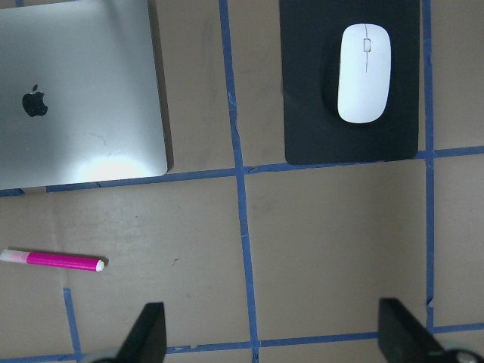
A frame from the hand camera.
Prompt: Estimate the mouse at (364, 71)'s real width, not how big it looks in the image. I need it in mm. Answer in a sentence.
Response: The mouse at (364, 71) is roughly 60 mm across.

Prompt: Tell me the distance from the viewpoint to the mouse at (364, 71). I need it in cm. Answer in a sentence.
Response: The distance between the lens and the mouse at (364, 71) is 40.1 cm.

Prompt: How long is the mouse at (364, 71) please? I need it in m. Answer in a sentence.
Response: Measured end to end, the mouse at (364, 71) is approximately 0.113 m.

